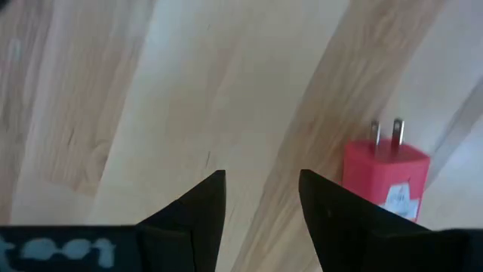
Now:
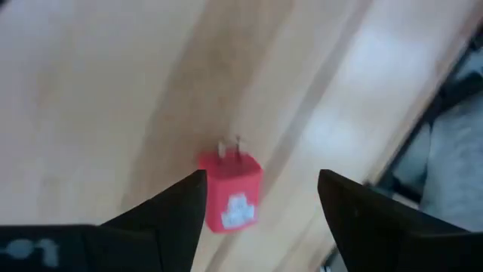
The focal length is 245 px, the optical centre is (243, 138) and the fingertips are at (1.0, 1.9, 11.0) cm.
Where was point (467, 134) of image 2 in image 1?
out of view
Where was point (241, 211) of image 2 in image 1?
[402, 202]
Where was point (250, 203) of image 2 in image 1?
[414, 192]
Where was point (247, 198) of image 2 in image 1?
[410, 185]
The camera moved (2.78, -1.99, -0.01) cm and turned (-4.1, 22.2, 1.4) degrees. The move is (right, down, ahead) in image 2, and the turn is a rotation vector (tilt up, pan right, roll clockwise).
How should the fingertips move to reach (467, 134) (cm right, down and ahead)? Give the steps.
Same point in image 1: out of view, so can't triangulate
Depth by eye ≈ 23.9 cm
Right of the camera ≈ 22.2 cm
Down from the camera ≈ -0.4 cm
From the fingertips = (right, down, depth) - fingertips = (22.2, -0.4, 23.9) - (1.0, 1.9, 11.0) = (21.2, -2.3, 12.9) cm
If I closed now, would that point be between the fingertips? no
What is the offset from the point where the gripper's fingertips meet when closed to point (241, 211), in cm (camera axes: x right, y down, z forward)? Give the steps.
Same point in image 1: (402, 202)
Lens distortion: small
Without the rotation = (402, 202) rotated by (4.1, -22.2, -1.4) degrees = (289, 173)
Disparity in x = 289 - 241 = 48 px
Pixels from centre = 289 - 243 = 46 px
Depth = (focal length * move right - pixels from centre * move ahead) / disparity = (245 * 2.78 - 46 * (-0.01)) / 48 = (681.1 - (-0.46)) / 48 = 681.56 / 48 = 14.2 cm
Right of the camera = (x - centre x) * depth / focal length = (241 - 243) * 14.2 / 245 = -0.1 cm
Down from the camera = (y - centre y) * depth / focal length = (211 - 138) * 14.2 / 245 = 4.2 cm
From the fingertips = (right, down, depth) - fingertips = (-0.1, 4.2, 14.2) - (1.0, 1.9, 11.0) = (-1.1, 2.3, 3.2) cm
If I closed now, would that point be between the fingertips? no
